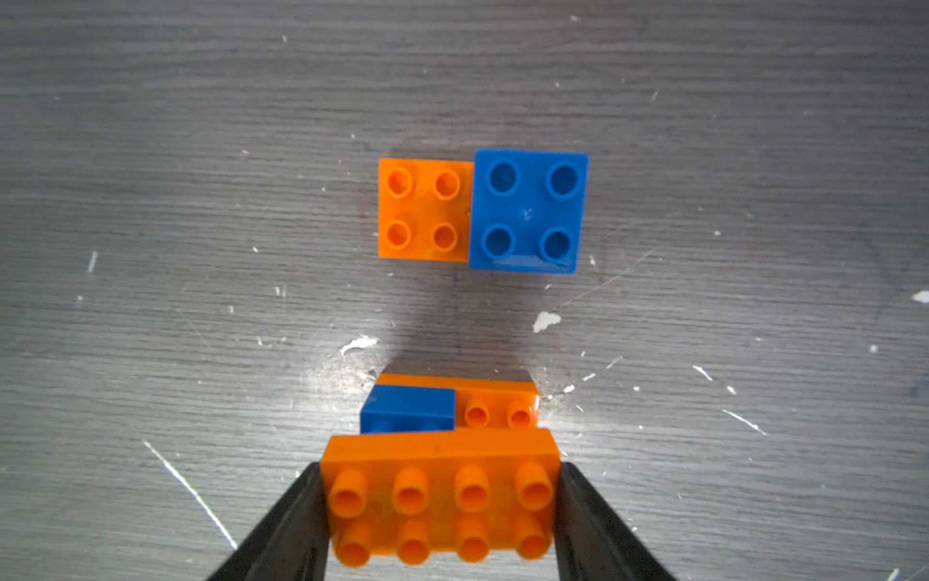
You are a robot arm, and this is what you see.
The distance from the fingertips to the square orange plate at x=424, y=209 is 7.9 cm.
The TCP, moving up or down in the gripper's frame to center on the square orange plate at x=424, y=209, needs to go 6.2 cm up.
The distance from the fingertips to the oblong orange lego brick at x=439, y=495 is 1.3 cm.
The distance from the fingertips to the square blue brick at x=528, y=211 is 7.5 cm.
